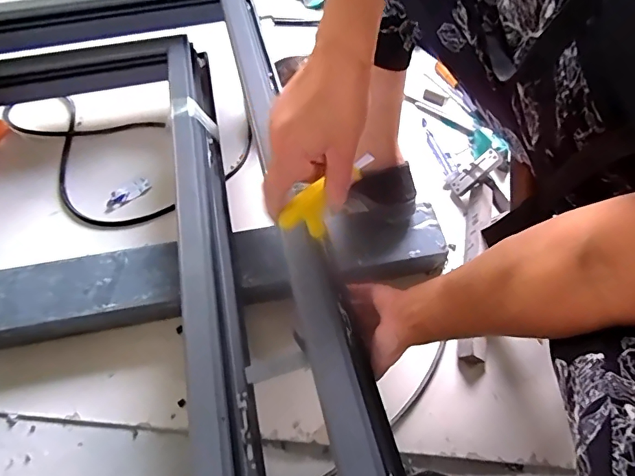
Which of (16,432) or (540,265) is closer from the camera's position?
(540,265)

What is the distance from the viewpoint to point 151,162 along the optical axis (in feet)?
2.958

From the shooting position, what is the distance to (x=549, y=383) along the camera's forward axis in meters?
0.630

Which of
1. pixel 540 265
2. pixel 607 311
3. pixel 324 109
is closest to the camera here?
pixel 607 311

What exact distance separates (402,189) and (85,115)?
0.682 meters

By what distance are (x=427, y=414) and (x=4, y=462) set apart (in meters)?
0.552

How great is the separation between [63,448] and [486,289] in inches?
23.20

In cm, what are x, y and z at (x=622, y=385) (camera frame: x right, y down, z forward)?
(15.9, 7.7, 22.8)

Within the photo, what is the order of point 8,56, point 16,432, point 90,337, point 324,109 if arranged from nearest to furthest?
point 324,109
point 16,432
point 90,337
point 8,56

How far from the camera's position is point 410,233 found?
711mm

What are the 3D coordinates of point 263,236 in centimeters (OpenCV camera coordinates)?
(-8.2, -0.3, 73.1)

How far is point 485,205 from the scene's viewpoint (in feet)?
2.482

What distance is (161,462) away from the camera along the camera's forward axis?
607 mm

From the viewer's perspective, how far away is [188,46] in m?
0.908

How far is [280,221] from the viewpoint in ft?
1.303

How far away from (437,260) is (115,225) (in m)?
0.549

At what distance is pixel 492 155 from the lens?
0.770 metres

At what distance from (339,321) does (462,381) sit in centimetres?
23.3

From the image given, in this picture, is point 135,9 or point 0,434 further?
point 135,9

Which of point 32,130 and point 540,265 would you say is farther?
point 32,130

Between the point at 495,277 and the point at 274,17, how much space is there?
3.464 ft

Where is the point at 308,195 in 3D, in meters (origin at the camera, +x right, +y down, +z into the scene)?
(-0.007, -0.036, 0.397)

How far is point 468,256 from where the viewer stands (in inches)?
28.79
